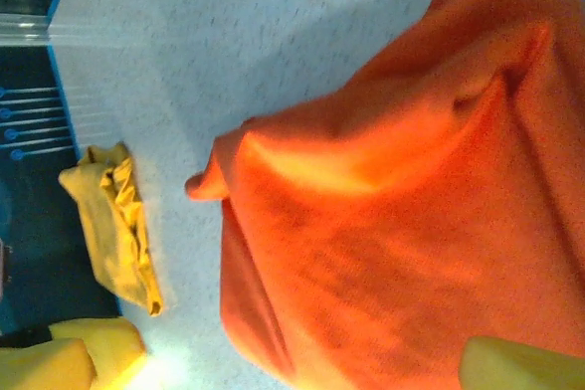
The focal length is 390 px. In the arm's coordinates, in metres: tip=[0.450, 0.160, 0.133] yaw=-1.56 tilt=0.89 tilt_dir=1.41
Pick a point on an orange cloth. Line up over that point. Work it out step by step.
Orange cloth: at (404, 209)
Going straight down, the gripper lands at: (462, 249)
Gap right in the image ≈ -0.025 m
Gap up in the image ≈ 0.011 m
Image right, in the arm's axes = (cos(yaw), sin(yaw)) = (cos(-1.56), sin(-1.56)) = (0.011, -1.000)
Image up, in the arm's axes = (-sin(yaw), cos(yaw)) = (1.000, 0.011)
Move = gap right · image right + gap up · image up = -0.025 · (0.011, -1.000) + 0.011 · (1.000, 0.011) = (0.011, 0.025) m
Goal = tip + move = (0.450, 0.160) + (0.011, 0.025) = (0.461, 0.185) m
Length of the move = √(0.011² + 0.025²) = 0.027 m
Lined up already (within 0.02 m)? 0.027 ≥ 0.02, so no
